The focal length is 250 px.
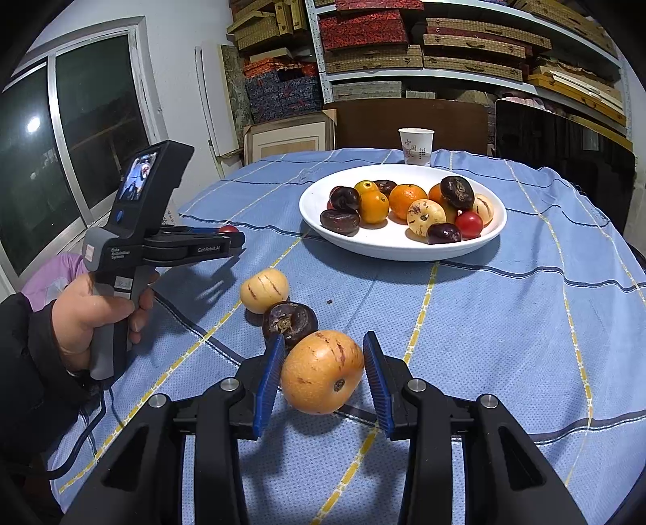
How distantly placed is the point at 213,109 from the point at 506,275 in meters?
1.691

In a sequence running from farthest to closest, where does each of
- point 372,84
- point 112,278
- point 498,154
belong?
point 372,84
point 498,154
point 112,278

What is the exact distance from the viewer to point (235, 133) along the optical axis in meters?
1.415

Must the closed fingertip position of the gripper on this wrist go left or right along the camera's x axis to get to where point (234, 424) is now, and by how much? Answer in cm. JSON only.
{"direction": "left", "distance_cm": 2.9}

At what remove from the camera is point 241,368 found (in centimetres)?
8.9

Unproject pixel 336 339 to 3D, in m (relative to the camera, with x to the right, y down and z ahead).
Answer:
(0.005, 0.030, 0.114)

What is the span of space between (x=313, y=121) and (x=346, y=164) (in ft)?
3.062

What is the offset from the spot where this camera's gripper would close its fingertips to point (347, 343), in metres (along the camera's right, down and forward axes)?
(0.009, -0.004, -0.015)

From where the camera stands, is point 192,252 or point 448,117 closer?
point 192,252

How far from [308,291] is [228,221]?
0.752ft

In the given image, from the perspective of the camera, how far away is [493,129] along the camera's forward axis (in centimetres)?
85.7

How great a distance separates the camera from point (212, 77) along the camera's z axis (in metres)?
1.073

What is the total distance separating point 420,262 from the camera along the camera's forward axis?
0.229 metres

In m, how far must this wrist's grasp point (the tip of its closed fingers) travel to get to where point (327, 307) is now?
0.077

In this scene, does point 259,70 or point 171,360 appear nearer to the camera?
point 171,360

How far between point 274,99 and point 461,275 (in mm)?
1670

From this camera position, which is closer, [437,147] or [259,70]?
[437,147]

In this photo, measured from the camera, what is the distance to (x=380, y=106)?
106.3cm

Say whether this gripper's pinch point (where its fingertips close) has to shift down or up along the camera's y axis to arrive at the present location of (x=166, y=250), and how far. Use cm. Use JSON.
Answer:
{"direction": "up", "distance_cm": 5.5}

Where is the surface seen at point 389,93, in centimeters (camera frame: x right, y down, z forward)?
(34.3, -97.4, 103.4)

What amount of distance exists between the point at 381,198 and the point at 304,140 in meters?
1.239

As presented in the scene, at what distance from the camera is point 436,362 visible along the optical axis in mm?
150

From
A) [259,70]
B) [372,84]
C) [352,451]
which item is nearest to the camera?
[352,451]

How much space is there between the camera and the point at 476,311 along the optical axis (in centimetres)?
17.4

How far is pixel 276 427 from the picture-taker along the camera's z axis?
131 millimetres

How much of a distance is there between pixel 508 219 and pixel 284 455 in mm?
367

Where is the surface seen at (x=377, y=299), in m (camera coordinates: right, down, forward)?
(0.043, 0.020, 0.202)
